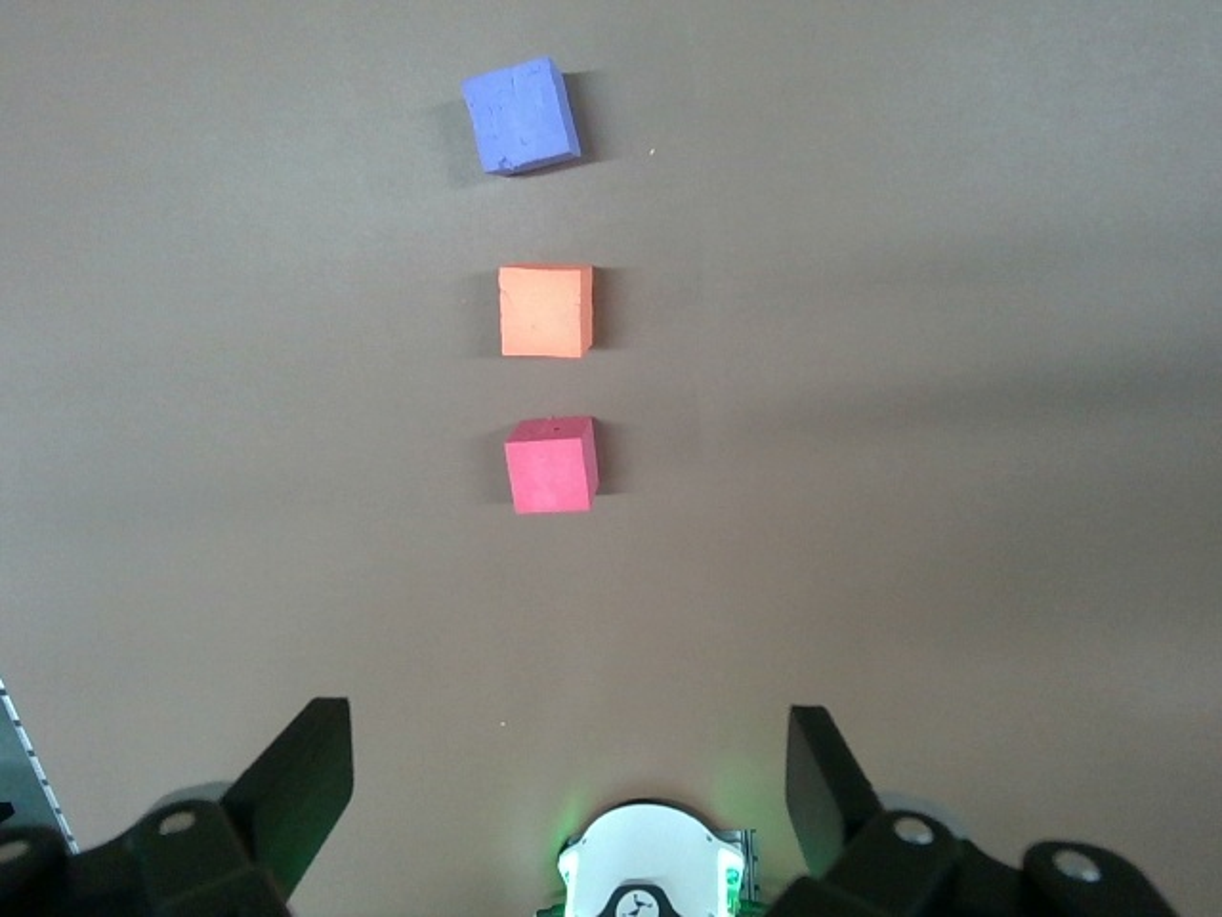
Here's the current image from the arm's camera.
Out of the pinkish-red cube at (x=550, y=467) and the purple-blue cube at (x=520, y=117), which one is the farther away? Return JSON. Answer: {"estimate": "pinkish-red cube"}
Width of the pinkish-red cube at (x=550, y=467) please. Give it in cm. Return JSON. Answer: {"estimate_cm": 6.9}
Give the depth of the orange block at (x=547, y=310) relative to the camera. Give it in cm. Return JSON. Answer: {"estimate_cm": 52.6}
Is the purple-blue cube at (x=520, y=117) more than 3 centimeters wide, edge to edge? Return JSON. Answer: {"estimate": true}
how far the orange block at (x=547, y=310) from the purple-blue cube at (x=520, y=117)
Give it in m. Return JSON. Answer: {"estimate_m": 0.127}
